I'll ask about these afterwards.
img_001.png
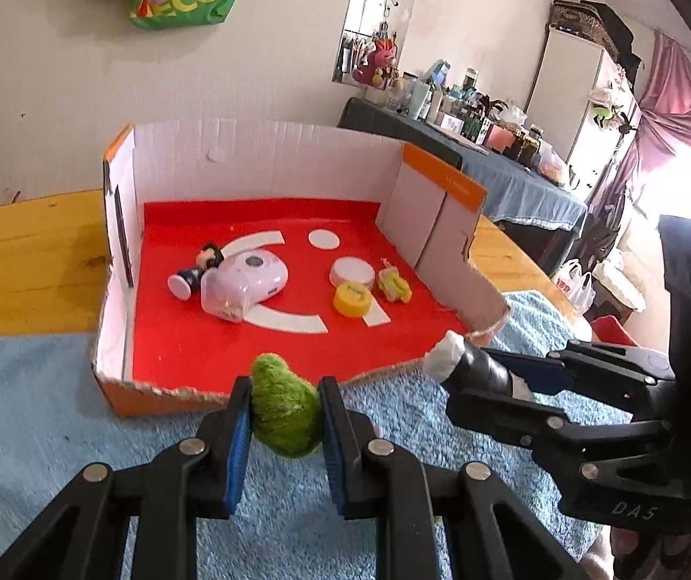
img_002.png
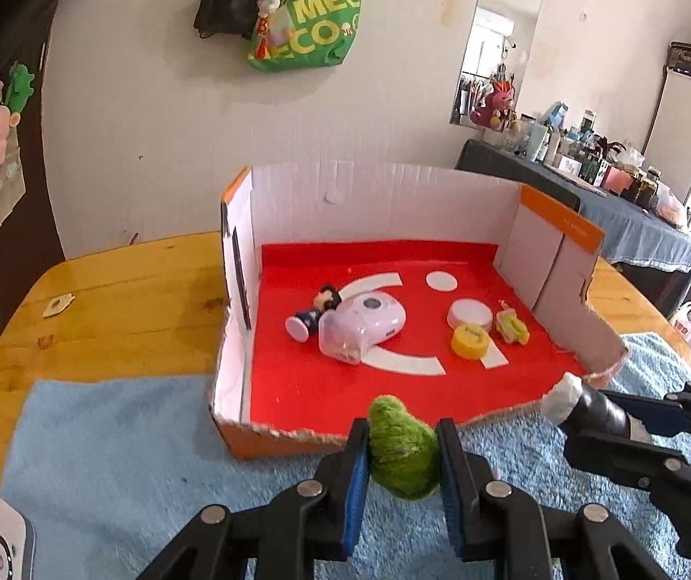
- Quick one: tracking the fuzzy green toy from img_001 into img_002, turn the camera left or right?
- right
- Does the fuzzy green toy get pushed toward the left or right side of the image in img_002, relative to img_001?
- right
